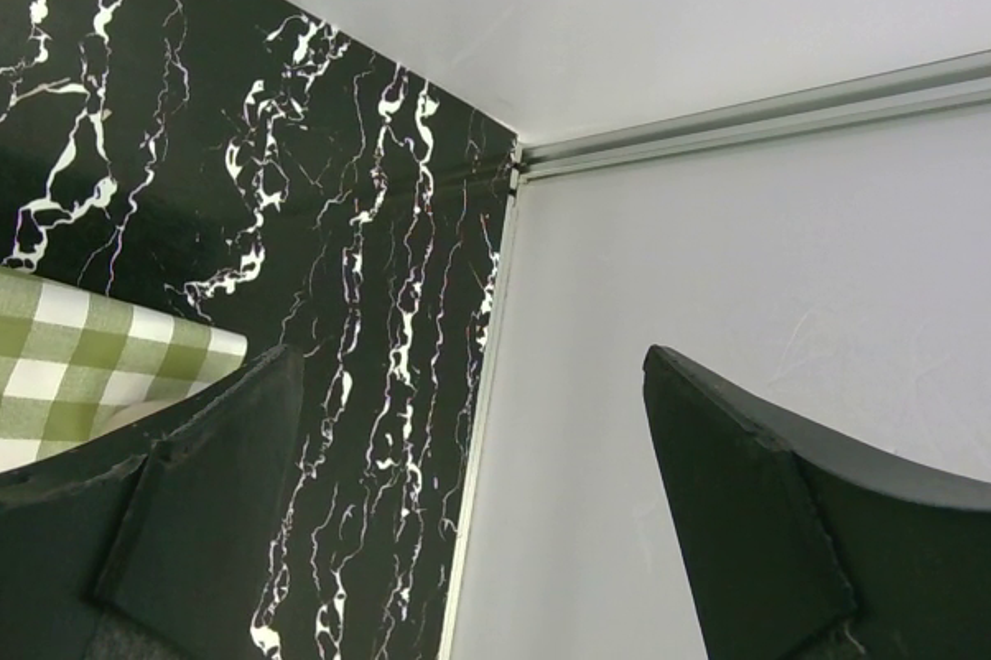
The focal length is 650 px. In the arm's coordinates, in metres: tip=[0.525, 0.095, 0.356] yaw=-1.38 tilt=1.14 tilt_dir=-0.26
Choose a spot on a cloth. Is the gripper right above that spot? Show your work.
Cloth: at (45, 356)
Where the gripper would land: (103, 341)
Gap right in the image ~ -0.028 m
Gap up in the image ~ -0.008 m
Image right, in the arm's axes = (cos(yaw), sin(yaw)) = (cos(-1.38), sin(-1.38)) = (0.190, -0.982)
Image up, in the arm's axes = (-sin(yaw), cos(yaw)) = (0.982, 0.190)
Move = gap right * image right + gap up * image up = -0.028 * (0.190, -0.982) + (-0.008) * (0.982, 0.190) = (-0.013, 0.026) m
Target = tip + move = (0.525, 0.095) + (-0.013, 0.026) = (0.512, 0.121) m
Distance to move = sqrt((-0.013)**2 + 0.026**2) = 0.029 m
Lined up (within 0.02 m)? 0.029 >= 0.02, so no
